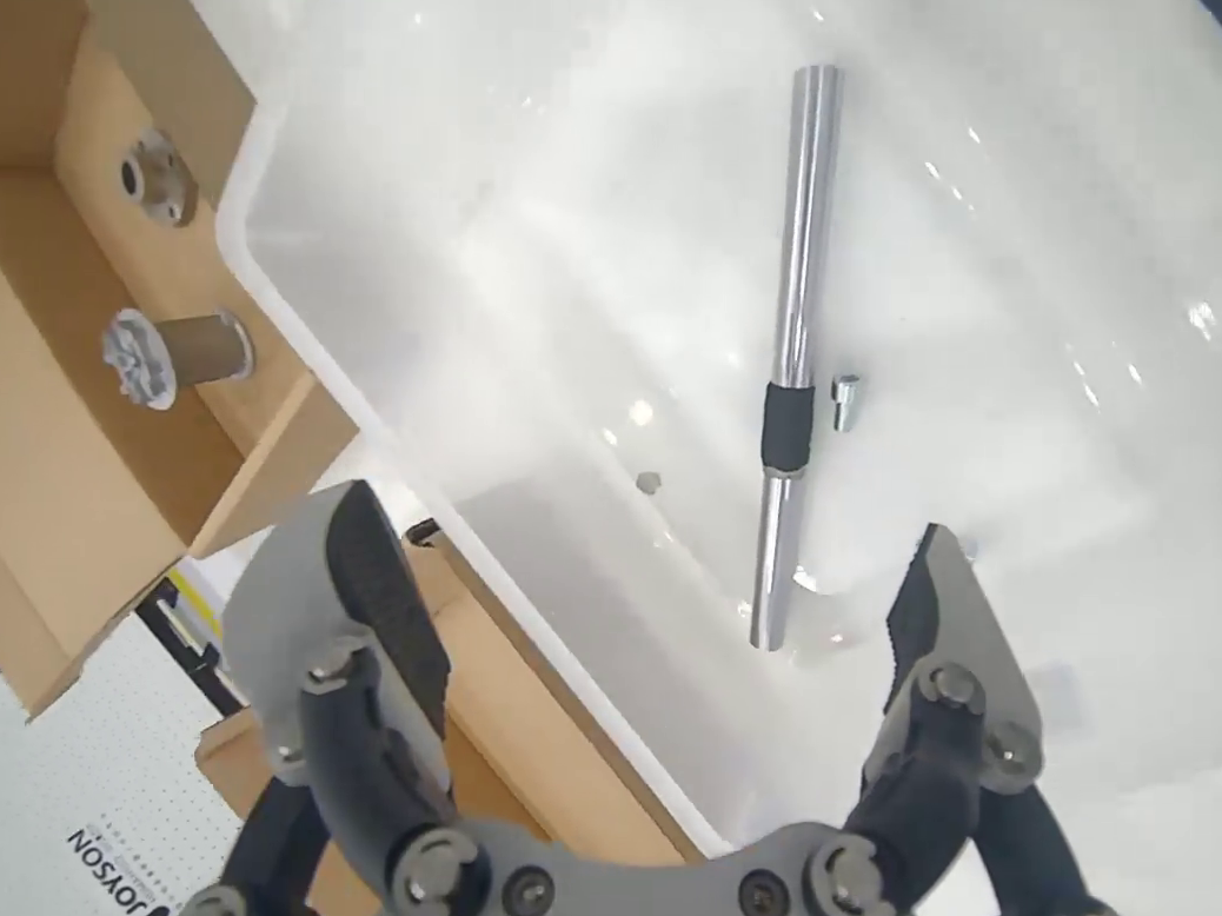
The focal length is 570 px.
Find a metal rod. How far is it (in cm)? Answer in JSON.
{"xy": [818, 85], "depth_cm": 16.7}
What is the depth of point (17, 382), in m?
0.35
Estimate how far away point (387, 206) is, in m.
0.25
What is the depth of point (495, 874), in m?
0.06
